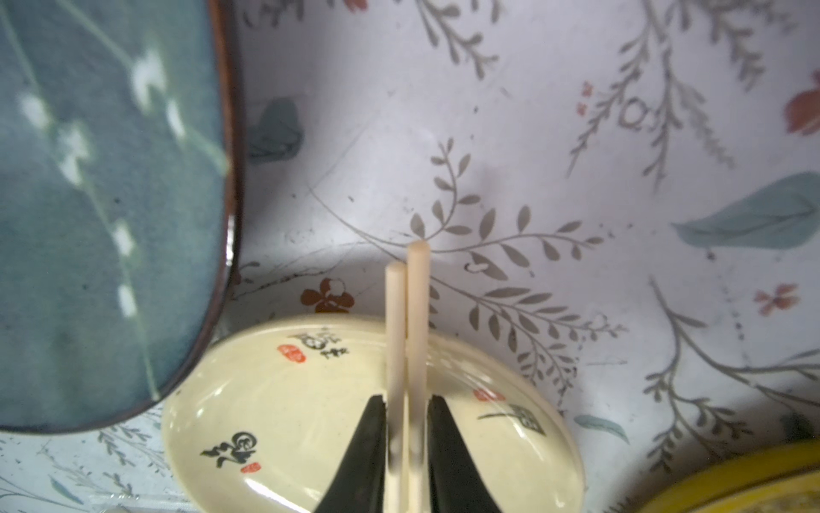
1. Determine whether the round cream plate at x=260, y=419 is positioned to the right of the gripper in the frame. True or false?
false
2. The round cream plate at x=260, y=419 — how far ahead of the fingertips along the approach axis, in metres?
0.012
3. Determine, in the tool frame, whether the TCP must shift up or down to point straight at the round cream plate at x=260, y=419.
down
